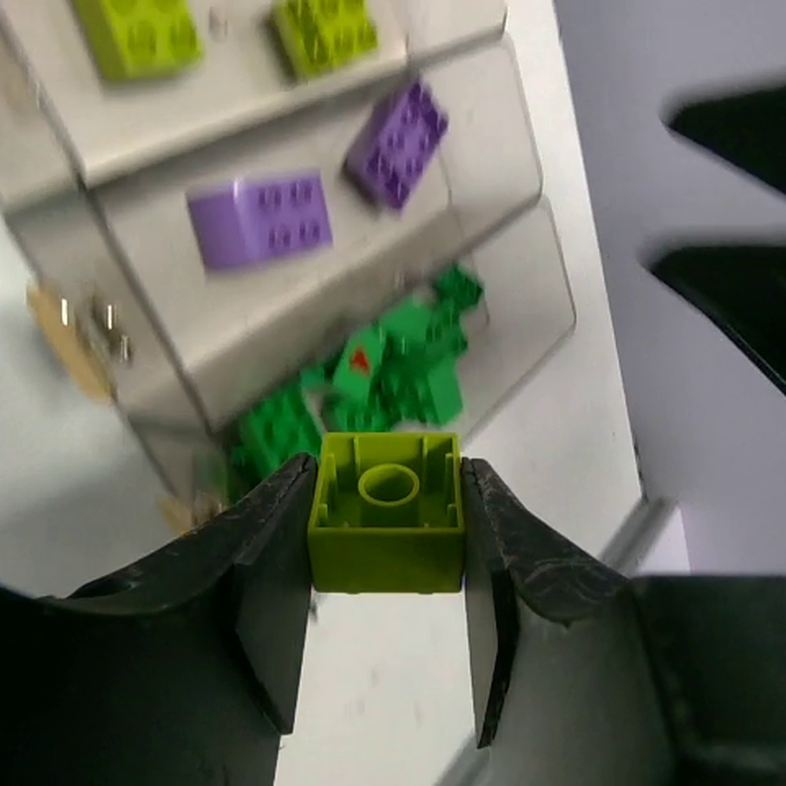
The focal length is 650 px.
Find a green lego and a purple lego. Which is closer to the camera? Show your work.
Green lego: at (387, 528), depth ≈ 12.7 cm
Purple lego: at (249, 221), depth ≈ 25.2 cm
Compare the depths: 12.7 < 25.2
Closer: green lego
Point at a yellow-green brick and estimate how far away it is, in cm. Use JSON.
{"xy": [325, 33], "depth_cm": 26.9}
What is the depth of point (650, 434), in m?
0.626
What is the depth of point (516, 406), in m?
0.438
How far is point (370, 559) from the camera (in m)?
0.130
